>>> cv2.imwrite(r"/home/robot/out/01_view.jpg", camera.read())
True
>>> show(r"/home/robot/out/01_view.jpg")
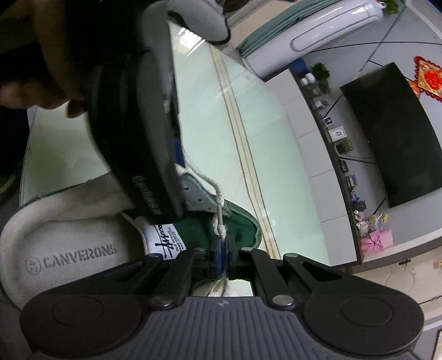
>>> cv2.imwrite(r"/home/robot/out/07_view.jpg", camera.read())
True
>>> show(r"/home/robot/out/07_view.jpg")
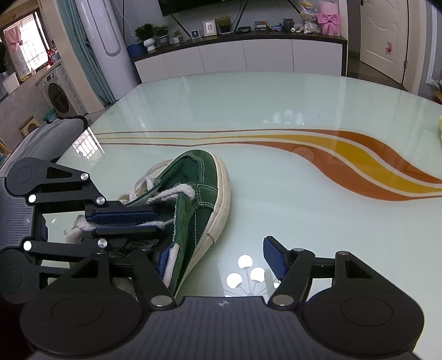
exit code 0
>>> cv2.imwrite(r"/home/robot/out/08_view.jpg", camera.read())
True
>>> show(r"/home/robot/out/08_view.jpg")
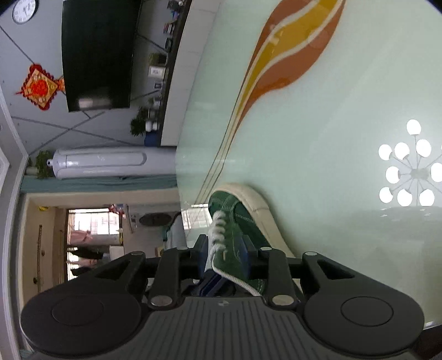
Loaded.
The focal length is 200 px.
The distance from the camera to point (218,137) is 0.4m.
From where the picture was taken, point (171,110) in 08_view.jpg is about 2.0m away.
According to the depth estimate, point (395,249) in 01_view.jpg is 1.5m from the camera.
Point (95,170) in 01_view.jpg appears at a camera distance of 0.2m.
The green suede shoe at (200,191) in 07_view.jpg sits 0.2m from the camera.
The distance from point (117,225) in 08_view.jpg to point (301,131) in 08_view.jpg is 4.0m.
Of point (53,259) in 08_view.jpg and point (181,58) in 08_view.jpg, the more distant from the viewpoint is point (53,259) in 08_view.jpg.
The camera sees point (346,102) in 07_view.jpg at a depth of 0.4m.
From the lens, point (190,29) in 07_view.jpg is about 1.7m away.
